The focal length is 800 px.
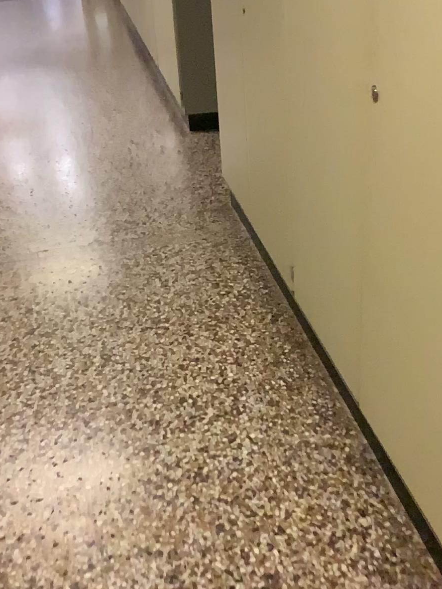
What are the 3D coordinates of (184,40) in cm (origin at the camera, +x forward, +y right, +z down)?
(373, -17, -117)

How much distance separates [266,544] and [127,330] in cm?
115

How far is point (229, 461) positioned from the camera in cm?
214

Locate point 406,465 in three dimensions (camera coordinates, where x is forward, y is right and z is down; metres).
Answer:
(1.76, 0.41, 0.37)

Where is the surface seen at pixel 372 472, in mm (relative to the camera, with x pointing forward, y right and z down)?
(2054, 388, 458)

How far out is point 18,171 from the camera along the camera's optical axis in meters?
4.52

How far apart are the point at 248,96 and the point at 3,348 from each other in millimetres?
1216

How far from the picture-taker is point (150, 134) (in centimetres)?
490

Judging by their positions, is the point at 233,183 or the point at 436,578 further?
the point at 233,183

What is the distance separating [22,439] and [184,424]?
47cm

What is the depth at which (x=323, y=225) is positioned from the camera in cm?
216

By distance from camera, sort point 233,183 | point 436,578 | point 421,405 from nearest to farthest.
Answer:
1. point 421,405
2. point 436,578
3. point 233,183

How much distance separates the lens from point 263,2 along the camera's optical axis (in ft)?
7.97

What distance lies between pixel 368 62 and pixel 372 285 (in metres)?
0.48

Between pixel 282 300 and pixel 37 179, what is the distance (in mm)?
2030

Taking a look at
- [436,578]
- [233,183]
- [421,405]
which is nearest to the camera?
[421,405]

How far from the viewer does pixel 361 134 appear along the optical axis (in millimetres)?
1766

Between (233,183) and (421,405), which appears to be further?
(233,183)

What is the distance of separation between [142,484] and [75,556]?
28 centimetres

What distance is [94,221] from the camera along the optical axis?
380cm

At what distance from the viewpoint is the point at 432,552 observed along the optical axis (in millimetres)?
1712

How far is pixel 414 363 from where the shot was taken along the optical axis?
1.63 meters
